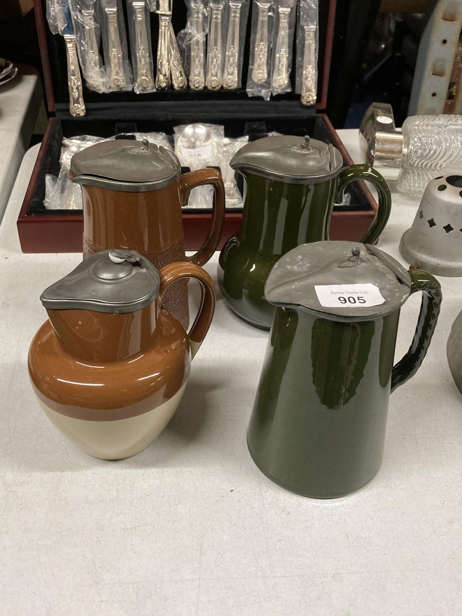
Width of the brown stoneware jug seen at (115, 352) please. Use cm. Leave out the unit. 13.8
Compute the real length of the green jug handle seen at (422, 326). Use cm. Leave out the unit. 8.7
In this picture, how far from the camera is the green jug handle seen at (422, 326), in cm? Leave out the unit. 60.3
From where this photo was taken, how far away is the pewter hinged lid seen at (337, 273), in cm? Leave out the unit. 55.4
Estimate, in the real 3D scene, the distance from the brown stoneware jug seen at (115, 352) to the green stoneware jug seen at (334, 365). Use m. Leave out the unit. 0.148
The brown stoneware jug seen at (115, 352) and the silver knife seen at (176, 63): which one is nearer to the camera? brown stoneware jug
